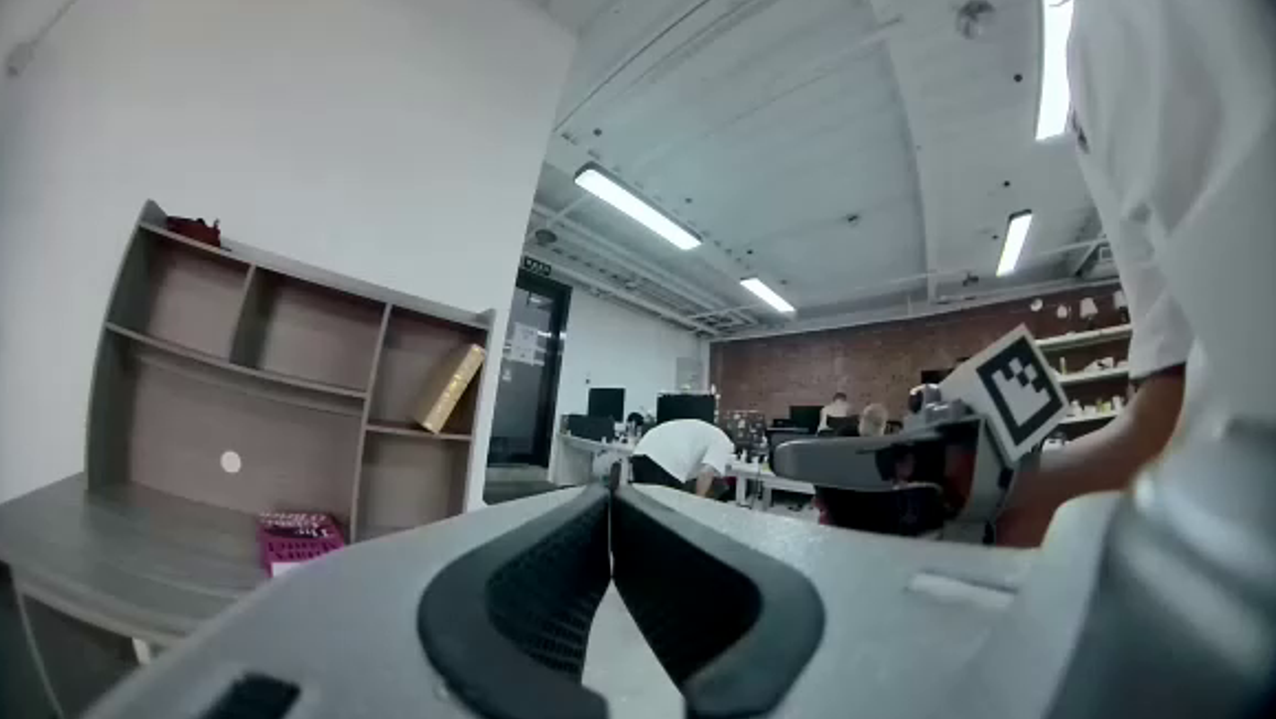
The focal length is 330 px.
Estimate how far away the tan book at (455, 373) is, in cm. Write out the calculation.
True size ≈ 21.3 cm
Edge pixels: (424, 425), (472, 345)
Size in pixels = √((472 - 424)² + (425 - 345)²) = 93 px
Distance from the camera = focal length × true size / size in pixels = 330 × 21.3 / 93 = 75.6 cm
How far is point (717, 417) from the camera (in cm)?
265.9
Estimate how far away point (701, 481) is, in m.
1.72
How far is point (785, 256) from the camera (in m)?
3.56
